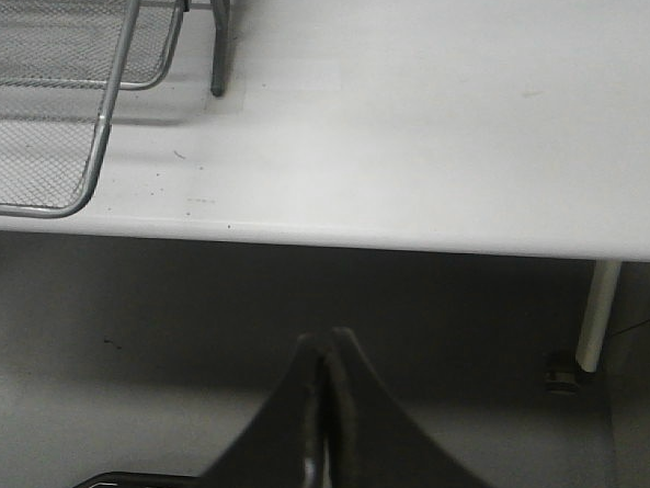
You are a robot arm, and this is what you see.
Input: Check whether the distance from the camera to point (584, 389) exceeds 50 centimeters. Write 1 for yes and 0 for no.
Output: 1
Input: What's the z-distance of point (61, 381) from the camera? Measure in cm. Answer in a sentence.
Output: It's roughly 107.3 centimeters from the lens.
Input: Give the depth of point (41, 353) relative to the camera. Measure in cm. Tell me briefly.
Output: 109.3 centimeters from the camera.
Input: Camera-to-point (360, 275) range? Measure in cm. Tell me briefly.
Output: Roughly 110.9 centimeters.
